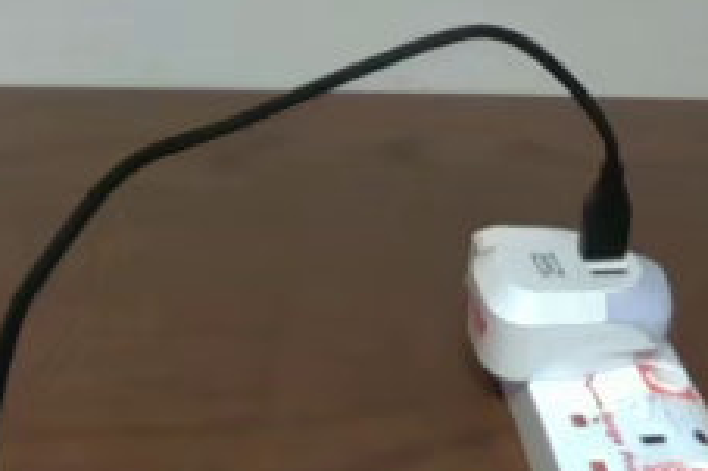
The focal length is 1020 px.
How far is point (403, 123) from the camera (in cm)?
58.9
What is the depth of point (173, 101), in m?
0.595
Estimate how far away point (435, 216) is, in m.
0.497
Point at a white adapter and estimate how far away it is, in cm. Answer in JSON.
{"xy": [569, 316], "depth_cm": 34.0}
